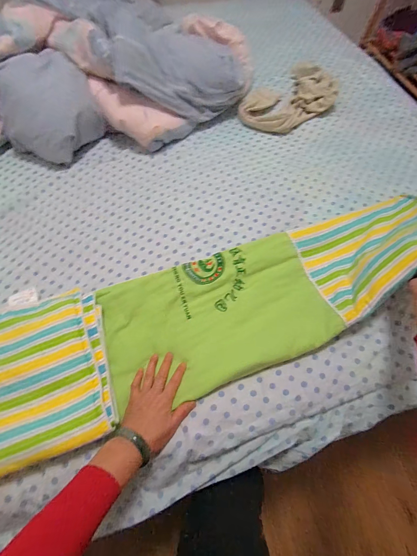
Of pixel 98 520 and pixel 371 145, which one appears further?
pixel 371 145

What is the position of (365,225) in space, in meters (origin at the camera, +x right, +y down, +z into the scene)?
(0.343, -0.115, 0.583)

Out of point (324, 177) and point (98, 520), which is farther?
point (324, 177)

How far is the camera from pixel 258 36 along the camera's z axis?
3.662 feet

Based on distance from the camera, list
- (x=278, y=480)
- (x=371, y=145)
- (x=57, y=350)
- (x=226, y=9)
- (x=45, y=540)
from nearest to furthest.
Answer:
(x=45, y=540) → (x=57, y=350) → (x=371, y=145) → (x=278, y=480) → (x=226, y=9)

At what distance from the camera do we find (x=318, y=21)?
3.795ft

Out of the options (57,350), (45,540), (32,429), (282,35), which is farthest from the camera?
(282,35)

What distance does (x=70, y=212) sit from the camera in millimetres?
674

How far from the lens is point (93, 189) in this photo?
2.329ft

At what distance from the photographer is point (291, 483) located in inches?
35.11

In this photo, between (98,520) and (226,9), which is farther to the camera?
(226,9)

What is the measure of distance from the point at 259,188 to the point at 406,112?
55.6 centimetres

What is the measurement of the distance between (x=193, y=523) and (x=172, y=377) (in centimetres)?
27.6

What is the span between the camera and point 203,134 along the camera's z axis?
2.621 ft

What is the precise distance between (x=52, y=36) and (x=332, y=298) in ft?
3.48

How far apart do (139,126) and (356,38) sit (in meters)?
2.11

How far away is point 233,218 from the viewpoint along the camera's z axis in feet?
2.10

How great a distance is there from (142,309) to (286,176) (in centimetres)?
50.1

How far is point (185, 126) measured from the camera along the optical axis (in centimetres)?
75.7

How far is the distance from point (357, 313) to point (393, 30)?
2.46 meters

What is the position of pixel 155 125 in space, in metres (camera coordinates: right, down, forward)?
(-0.138, -0.400, 0.697)

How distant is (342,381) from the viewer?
46.5 cm

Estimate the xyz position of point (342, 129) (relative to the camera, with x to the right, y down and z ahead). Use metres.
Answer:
(0.395, -0.435, 0.783)
